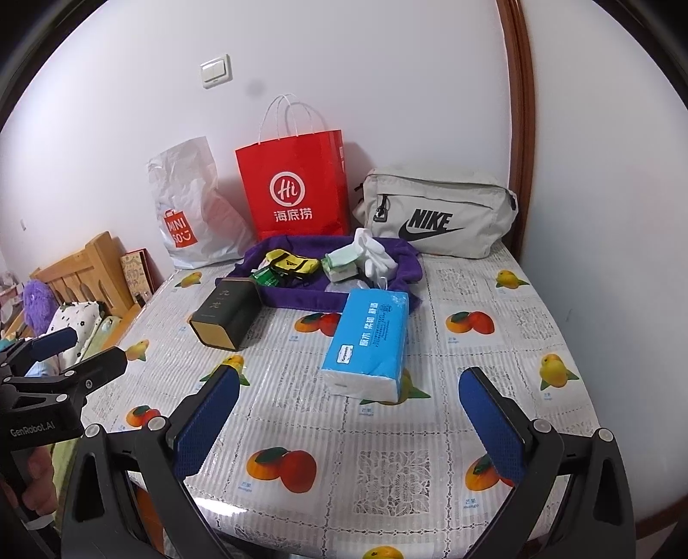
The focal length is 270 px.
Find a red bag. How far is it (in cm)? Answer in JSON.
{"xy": [295, 177], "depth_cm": 53.7}
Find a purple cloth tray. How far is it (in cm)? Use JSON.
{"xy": [306, 297], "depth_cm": 44.7}
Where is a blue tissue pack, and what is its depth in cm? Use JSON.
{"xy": [364, 360], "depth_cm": 29.3}
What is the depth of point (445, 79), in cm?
47.6
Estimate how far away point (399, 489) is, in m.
0.21
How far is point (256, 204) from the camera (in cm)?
59.1
